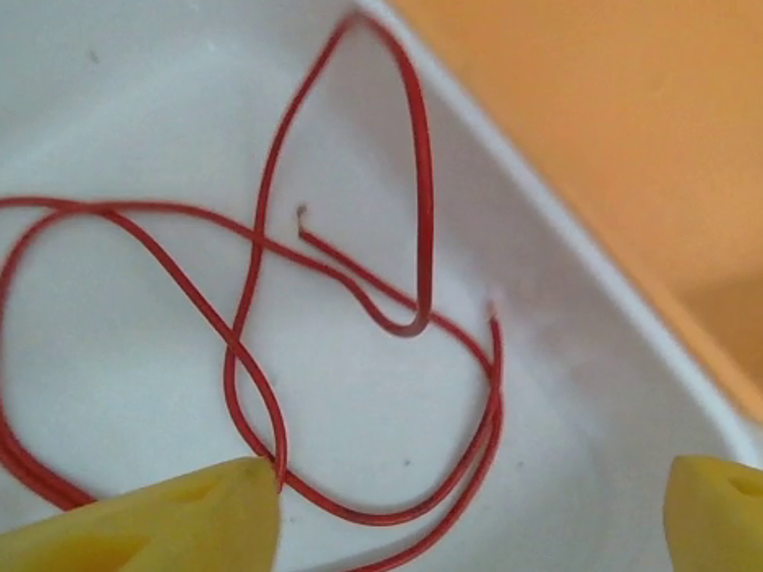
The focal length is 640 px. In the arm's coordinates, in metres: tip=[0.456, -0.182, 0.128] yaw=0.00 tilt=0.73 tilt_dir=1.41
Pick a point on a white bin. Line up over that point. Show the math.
White bin: at (100, 57)
Going straight down, the gripper lands at: (421, 459)
Gap right in the image ≈ -0.101 m
Gap up in the image ≈ 0.119 m
Image right, in the arm's axes = (cos(yaw), sin(yaw)) = (cos(0.00), sin(0.00)) = (1.000, 0.000)
Image up, in the arm's axes = (-sin(yaw), cos(yaw)) = (0.000, 1.000)
Move = gap right × image right + gap up × image up = -0.101 × (1.000, 0.000) + 0.119 × (0.000, 1.000) = (-0.101, 0.119) m
Target = tip + move = (0.456, -0.182) + (-0.101, 0.119) = (0.355, -0.063) m
Length of the move = √((-0.101)² + 0.119²) = 0.156 m
Lined up already (within 0.02 m)? 0.156 ≥ 0.02, so no
